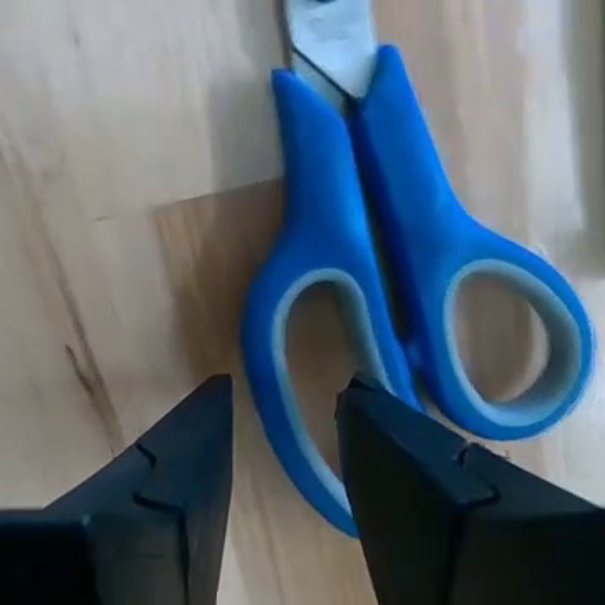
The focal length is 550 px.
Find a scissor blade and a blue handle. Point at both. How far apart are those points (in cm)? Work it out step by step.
Scissor blade: at (328, 49), depth ≈ 10.2 cm
Blue handle: at (444, 249), depth ≈ 10.6 cm
Gap in the image plane ≈ 4.3 cm
Depth gap = 10.6 − 10.2 = 0.4 cm
Straight-line distance = √(gap in the image plane² + depth gap²) = √(4.3² + 0.4²) = 4.3 cm
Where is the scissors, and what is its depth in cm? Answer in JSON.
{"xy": [358, 150], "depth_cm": 10.7}
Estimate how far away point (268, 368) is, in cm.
10.4
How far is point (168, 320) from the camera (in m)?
0.110
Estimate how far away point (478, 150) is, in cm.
11.6
